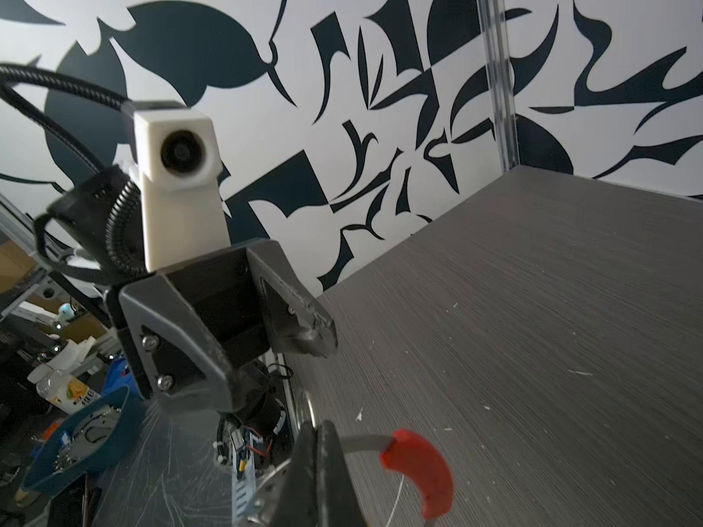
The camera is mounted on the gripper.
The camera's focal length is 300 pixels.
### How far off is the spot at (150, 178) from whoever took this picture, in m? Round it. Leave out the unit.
0.13

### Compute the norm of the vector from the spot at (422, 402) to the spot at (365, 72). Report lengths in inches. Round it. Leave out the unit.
24

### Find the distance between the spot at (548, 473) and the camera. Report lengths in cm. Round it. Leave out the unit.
34

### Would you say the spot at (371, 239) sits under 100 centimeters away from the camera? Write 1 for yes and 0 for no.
1

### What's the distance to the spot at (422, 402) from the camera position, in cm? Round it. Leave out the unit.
44

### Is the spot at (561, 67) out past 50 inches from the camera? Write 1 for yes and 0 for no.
0

